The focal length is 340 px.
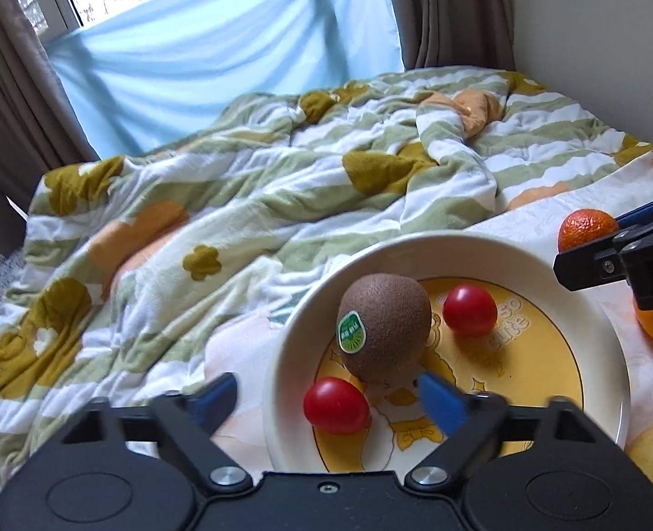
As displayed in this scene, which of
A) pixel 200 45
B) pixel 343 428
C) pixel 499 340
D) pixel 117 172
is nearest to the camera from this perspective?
pixel 343 428

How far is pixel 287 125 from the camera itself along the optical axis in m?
0.849

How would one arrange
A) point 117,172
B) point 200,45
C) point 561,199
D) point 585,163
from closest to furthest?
point 561,199, point 585,163, point 117,172, point 200,45

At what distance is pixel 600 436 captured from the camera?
2.36 inches

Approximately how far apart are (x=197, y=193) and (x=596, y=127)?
3.173 ft

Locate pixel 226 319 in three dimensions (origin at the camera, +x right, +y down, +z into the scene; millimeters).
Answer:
(-150, 78, 489)

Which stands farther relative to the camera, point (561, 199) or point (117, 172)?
point (117, 172)

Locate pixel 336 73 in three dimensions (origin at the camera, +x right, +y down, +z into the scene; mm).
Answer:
(39, -770, 1203)

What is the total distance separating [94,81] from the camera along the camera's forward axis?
91.9 cm

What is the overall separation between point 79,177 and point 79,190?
44 mm

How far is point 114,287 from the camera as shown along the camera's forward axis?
568 mm

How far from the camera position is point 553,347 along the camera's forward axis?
0.533 ft

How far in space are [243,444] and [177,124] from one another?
129.9 centimetres

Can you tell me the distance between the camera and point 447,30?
99.4 cm

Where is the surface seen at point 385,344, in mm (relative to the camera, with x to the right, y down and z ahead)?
(29, 37, 159)

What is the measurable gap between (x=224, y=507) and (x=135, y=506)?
0.017 meters

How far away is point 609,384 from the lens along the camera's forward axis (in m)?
0.122

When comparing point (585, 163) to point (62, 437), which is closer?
point (62, 437)

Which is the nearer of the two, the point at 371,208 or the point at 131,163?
the point at 371,208

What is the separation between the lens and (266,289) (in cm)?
49.5

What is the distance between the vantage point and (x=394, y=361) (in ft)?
0.522

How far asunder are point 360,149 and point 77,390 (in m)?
0.742

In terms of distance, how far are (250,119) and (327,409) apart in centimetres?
92.1
